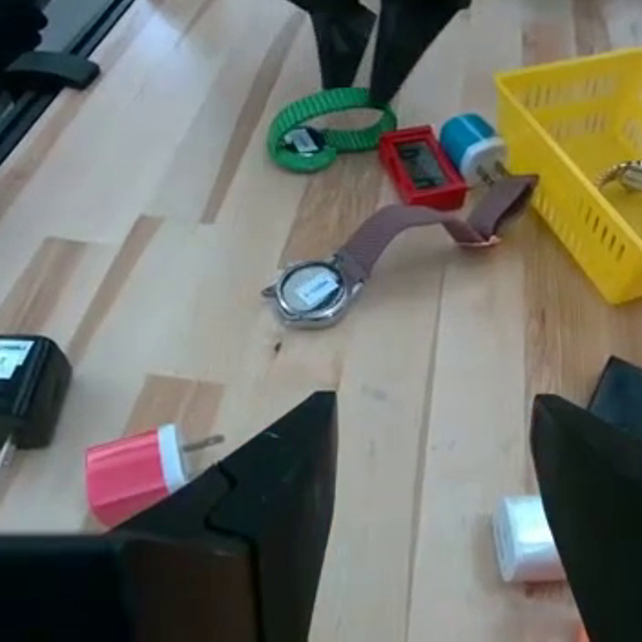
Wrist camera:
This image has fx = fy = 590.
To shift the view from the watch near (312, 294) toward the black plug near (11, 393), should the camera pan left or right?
left
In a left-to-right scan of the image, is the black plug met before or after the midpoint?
before
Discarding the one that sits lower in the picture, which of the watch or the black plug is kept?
the watch
